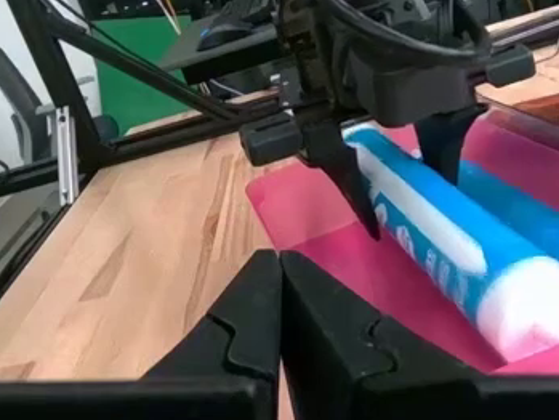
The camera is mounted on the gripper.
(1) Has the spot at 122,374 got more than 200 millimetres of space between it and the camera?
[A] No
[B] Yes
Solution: [B] Yes
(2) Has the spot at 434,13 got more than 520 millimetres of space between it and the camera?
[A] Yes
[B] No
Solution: [B] No
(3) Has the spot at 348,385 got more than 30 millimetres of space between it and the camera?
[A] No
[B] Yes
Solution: [B] Yes
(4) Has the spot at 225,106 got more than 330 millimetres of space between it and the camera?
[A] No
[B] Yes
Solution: [B] Yes
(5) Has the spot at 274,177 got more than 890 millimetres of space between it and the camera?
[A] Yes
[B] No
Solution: [B] No
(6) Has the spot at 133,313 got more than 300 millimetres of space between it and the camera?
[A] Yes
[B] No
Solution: [A] Yes
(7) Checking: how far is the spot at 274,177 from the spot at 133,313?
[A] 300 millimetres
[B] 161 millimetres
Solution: [B] 161 millimetres
